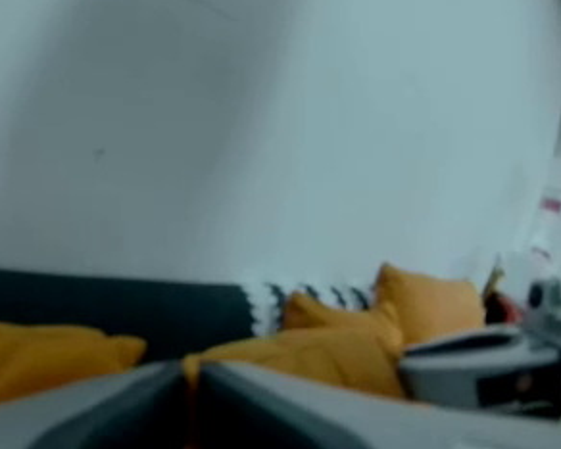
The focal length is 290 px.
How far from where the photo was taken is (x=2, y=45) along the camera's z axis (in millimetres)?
136

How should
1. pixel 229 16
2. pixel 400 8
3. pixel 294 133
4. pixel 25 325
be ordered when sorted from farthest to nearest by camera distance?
1. pixel 400 8
2. pixel 294 133
3. pixel 229 16
4. pixel 25 325

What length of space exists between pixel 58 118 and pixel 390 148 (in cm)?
46.0

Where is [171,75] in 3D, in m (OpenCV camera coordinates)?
(-0.092, -0.139, 0.235)

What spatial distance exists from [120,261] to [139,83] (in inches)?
7.02

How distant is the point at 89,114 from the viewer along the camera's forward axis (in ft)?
0.659

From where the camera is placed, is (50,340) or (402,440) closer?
(402,440)

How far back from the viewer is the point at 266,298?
0.380 metres

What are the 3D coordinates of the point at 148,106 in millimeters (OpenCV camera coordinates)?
(-113, -109, 232)

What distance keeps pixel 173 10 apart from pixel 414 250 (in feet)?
2.110

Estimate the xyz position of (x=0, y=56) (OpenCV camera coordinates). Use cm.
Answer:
(-20.7, -13.8, 13.8)

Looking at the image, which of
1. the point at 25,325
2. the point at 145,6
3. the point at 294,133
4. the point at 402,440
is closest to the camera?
the point at 402,440

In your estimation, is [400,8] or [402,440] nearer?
[402,440]

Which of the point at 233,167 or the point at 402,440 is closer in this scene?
the point at 402,440

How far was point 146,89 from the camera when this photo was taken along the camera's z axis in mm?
225

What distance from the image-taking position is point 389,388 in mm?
175

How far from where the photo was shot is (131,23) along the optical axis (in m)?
0.196

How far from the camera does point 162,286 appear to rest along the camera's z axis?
0.288 meters

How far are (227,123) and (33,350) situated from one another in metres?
0.262

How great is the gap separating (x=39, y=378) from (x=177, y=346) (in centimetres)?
15.4

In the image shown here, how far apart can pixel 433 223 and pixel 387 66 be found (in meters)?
0.403

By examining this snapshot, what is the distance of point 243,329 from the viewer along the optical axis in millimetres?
329

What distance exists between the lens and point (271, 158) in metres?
0.338
